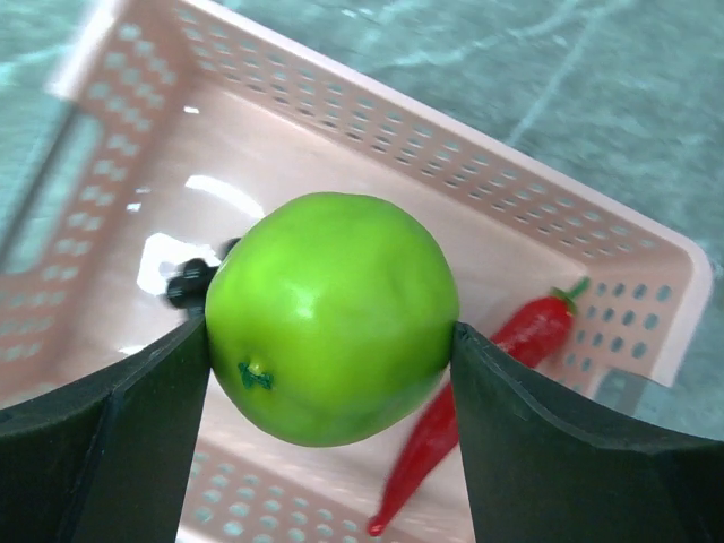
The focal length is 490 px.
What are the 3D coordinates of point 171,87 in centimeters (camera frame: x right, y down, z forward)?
(-10.4, -10.0, 26.2)

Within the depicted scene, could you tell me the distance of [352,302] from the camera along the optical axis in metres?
0.122

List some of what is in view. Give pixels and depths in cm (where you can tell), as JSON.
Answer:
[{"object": "red chilli", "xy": [536, 332], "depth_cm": 27.6}, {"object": "round green apple", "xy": [332, 318], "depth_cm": 12.1}, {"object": "pink mesh basket", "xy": [541, 203]}]

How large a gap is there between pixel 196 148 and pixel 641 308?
0.835 ft

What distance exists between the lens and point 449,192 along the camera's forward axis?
288 mm

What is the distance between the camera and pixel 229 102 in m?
0.284

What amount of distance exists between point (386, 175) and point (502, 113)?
0.273 feet

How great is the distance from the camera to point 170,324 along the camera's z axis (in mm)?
280

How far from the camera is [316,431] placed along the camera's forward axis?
0.430 feet

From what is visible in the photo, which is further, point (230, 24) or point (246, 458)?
point (246, 458)

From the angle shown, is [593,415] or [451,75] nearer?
[593,415]

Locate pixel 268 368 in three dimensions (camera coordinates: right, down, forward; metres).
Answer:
(-0.024, 0.025, 0.124)

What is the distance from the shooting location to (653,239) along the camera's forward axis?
22.9cm

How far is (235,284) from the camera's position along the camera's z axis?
12.9cm

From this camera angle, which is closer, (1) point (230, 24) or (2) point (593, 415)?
(2) point (593, 415)

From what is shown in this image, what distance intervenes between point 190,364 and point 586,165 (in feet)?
0.898

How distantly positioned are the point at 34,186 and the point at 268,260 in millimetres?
140

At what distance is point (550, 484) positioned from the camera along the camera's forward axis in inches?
2.88
